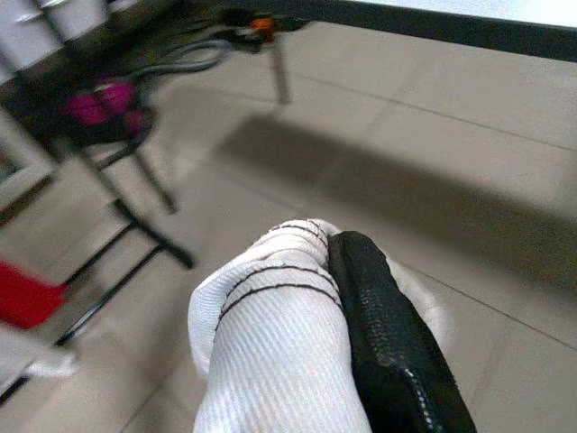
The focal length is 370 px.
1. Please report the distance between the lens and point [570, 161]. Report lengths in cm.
88.4 cm
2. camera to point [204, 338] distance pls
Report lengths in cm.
8.9 cm
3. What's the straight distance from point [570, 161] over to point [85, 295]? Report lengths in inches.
50.1 in
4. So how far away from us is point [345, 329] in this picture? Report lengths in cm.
6.2 cm
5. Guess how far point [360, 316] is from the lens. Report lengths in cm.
6.3 cm
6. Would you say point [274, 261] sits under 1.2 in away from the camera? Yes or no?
no
